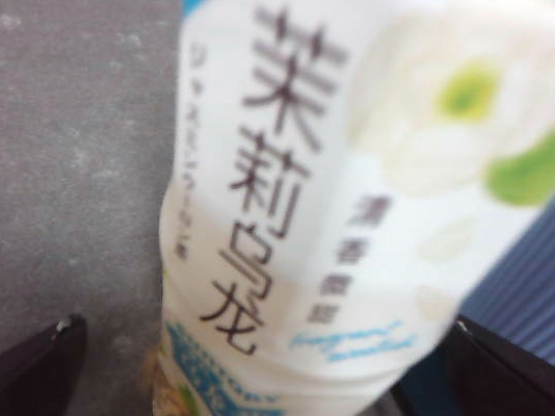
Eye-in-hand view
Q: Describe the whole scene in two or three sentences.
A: A blurry close-up shows a bottle with a mostly white label, printed with large dark Chinese characters, a white flower and blue accents. Behind it is a plain grey surface, with something blue and ridged at the right. Dark gripper tips show at the lower left and lower right.
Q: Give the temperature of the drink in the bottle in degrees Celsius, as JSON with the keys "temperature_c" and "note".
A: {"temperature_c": null, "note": "The photo can't show how warm or cold the drink is."}
Q: Tell me the distance from the viewpoint to the spot at (x=321, y=304). Answer in a sentence.
A: I'd estimate 6.7 centimeters.
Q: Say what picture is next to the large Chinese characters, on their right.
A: A white flower with green
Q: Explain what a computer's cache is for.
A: A cache keeps frequently used data somewhere quick to reach so the computer can get it faster.
Q: Compare the depth of the bottle at (x=339, y=223) and the spot at (x=500, y=389). Which is farther? Answer in a sentence.
A: My answer is the spot at (x=500, y=389).
Q: Report the point-to-point distance between the spot at (x=300, y=330) and the bottle at (x=339, y=223). Answer in a sentence.
A: I get 2.3 centimeters.
Q: Next: the spot at (x=291, y=267) or the spot at (x=456, y=13), which is closer to the camera? Tell me briefly.
A: Looks like the spot at (x=456, y=13).
